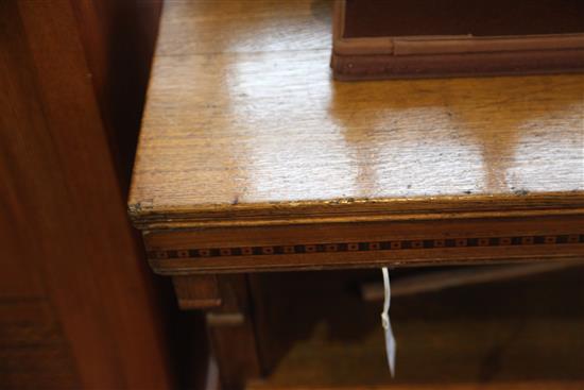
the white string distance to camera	115 cm
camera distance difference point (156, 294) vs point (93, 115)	18 cm
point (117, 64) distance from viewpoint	118 cm
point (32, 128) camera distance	114 cm
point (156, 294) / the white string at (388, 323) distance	27 cm
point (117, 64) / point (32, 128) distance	10 cm
